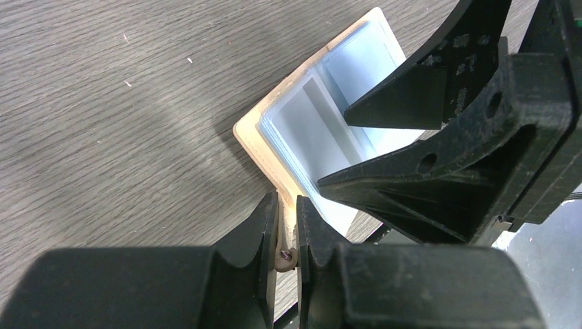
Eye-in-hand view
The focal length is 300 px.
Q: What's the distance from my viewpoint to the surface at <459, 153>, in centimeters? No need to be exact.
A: Approx. 9 centimeters.
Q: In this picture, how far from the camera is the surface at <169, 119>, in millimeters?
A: Approx. 162 millimeters.
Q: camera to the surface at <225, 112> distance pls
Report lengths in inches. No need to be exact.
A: Approx. 7 inches.
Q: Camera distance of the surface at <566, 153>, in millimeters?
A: Approx. 73 millimeters.
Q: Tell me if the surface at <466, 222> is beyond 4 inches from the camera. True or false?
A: True.
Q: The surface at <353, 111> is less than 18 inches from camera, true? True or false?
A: True.
